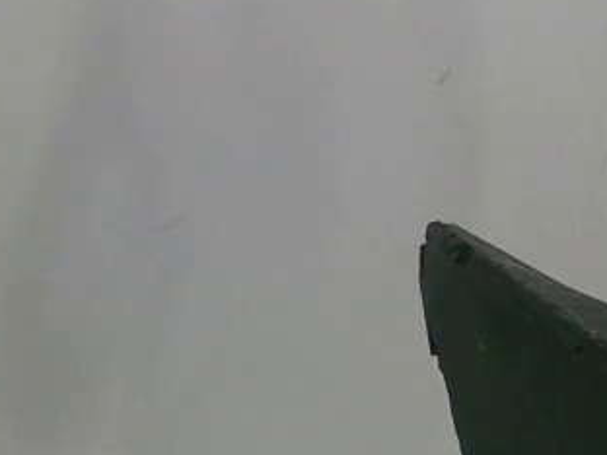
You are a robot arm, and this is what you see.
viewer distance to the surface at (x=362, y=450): 10 in
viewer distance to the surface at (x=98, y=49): 12 in
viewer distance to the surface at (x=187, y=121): 12 in
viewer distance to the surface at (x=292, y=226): 11 in
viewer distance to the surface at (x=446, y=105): 12 in
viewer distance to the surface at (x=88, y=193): 11 in
